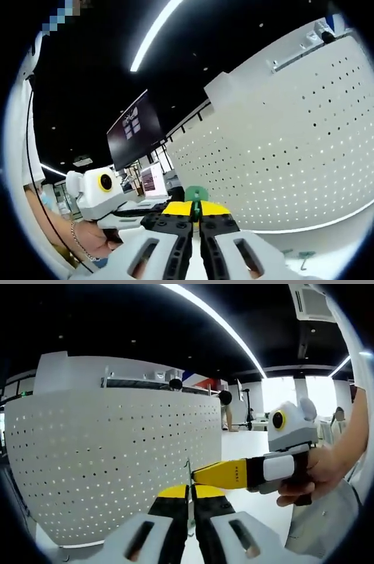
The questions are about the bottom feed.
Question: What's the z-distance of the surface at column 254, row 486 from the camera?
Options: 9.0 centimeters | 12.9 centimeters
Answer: 9.0 centimeters

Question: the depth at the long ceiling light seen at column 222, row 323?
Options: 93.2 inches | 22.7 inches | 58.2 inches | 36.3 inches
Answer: 58.2 inches

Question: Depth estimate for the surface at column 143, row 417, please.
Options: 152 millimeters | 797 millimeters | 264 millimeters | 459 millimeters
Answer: 264 millimeters

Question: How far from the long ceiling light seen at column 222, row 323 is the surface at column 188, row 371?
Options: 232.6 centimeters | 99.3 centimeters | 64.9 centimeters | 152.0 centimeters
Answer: 232.6 centimeters

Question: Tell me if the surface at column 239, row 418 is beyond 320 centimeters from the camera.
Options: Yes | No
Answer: Yes

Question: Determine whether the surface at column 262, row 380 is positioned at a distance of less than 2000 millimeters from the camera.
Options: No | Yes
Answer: No

